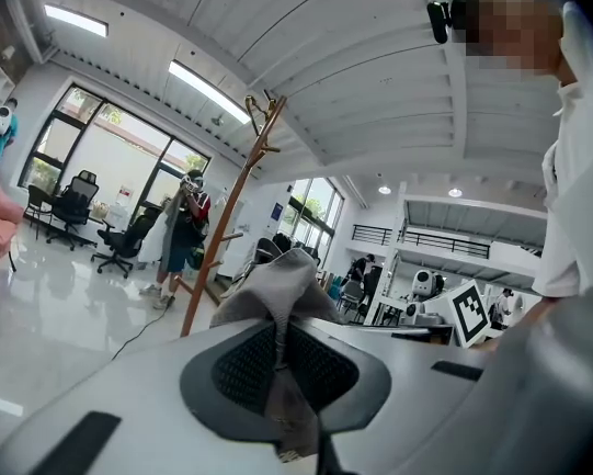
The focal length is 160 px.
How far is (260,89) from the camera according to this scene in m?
1.542

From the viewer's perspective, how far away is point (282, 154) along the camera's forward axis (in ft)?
10.001

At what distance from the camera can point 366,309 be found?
8.358ft

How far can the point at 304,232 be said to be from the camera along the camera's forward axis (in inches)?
235.35

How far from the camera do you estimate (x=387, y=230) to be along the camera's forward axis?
7207 millimetres

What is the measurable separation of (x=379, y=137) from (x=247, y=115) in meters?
1.757

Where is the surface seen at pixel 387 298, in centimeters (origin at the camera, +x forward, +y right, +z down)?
(114.9, 69.2, 46.2)

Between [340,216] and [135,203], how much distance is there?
23.740ft

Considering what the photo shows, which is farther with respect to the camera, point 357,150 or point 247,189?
point 247,189

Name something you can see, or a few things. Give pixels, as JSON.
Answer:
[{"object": "grey cloth", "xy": [282, 313]}]

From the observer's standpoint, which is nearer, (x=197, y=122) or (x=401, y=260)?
(x=401, y=260)

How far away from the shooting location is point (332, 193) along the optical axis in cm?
691.4

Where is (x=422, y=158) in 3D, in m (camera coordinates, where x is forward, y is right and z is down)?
(1.725, 1.613, -0.974)

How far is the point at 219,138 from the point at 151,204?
6.619 ft

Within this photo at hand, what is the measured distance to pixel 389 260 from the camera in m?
1.204

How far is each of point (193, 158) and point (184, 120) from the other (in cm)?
87.6

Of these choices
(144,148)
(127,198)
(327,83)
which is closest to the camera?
(327,83)

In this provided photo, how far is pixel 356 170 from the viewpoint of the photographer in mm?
2430
